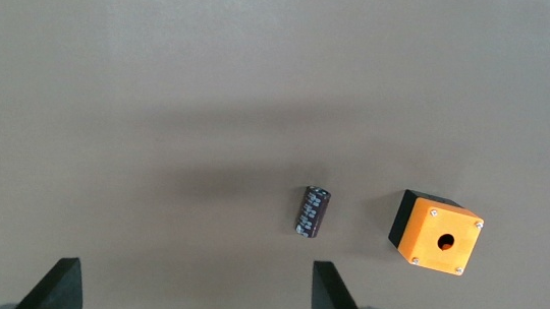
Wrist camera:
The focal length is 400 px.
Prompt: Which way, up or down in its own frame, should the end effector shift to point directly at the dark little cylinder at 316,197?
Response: down

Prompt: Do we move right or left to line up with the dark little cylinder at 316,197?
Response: right

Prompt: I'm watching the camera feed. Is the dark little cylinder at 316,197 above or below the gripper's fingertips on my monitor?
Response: above

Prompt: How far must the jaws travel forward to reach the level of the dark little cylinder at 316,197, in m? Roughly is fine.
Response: 0.33

